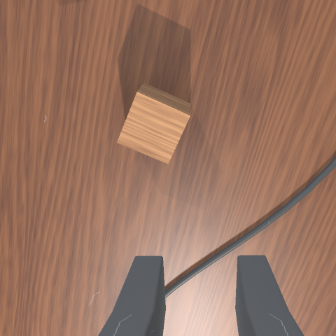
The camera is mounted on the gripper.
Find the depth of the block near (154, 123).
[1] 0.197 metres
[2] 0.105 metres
1

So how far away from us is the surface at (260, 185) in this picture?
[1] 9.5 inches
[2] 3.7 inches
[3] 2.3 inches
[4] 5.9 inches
1

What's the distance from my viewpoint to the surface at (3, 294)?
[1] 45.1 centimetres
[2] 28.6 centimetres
2

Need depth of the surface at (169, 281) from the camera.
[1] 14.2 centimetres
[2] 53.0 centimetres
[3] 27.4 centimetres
3

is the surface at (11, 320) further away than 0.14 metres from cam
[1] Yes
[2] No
1

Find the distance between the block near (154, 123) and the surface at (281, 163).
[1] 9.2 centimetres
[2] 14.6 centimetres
1

